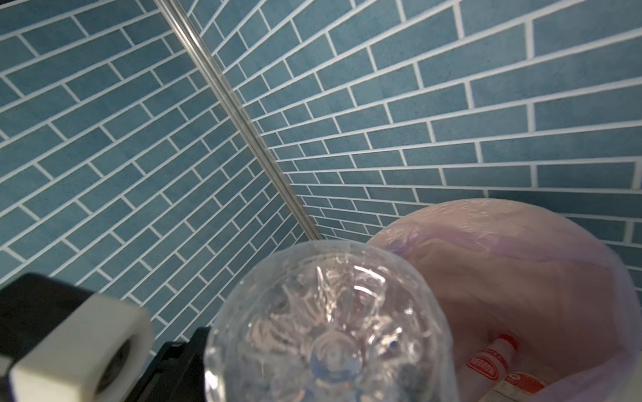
> I want to know how far the bin at (549, 235) is from the camera.
[A] 28 centimetres [B] 19 centimetres [C] 41 centimetres [D] 61 centimetres
A
> Do you think the spot at (491, 272) or the spot at (259, 230) is closer to the camera?
[A] the spot at (259, 230) [B] the spot at (491, 272)
B
> distance from camera to the spot at (513, 26)?
[A] 19 centimetres [B] 8 centimetres [C] 29 centimetres [D] 13 centimetres
C
> depth from camera for the spot at (405, 151)
[A] 26 centimetres [B] 86 centimetres [C] 156 centimetres [D] 47 centimetres
D
